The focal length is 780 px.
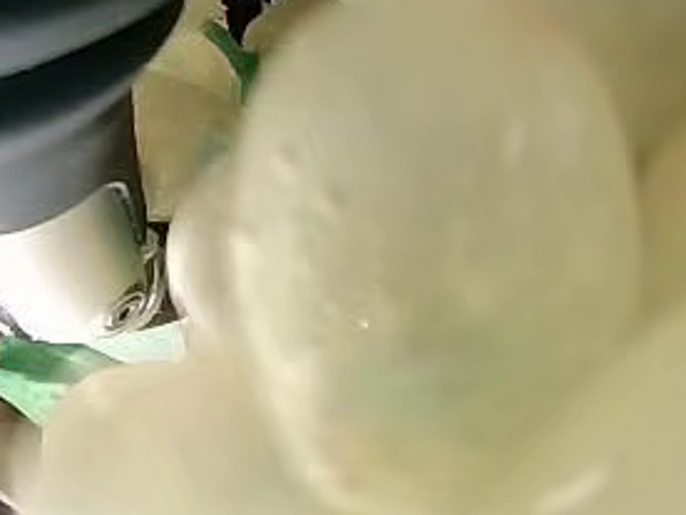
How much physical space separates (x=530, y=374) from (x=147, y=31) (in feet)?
0.177

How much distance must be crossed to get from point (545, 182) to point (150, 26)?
4.9cm

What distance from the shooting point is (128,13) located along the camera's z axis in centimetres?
7.6

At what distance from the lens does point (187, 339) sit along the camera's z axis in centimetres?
7.1

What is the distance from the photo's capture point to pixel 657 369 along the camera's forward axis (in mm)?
58

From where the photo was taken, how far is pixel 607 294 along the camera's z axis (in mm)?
56

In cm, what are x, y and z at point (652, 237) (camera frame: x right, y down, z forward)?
(2.4, -0.2, 6.0)

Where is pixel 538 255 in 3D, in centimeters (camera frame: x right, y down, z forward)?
(1.4, 0.0, 5.4)

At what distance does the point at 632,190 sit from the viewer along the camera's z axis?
2.29 inches

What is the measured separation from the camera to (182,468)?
6.7cm

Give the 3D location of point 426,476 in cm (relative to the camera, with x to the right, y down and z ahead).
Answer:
(0.6, 1.6, 5.8)

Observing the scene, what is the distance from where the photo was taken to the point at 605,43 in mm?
61

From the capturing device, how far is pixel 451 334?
0.055m

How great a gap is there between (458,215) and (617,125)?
1.5cm

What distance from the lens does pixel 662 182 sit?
0.062 m
